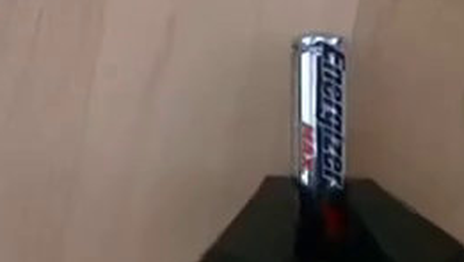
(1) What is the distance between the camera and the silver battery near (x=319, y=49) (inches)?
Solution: 3.2 inches
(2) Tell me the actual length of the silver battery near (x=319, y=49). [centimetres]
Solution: 2.3 centimetres
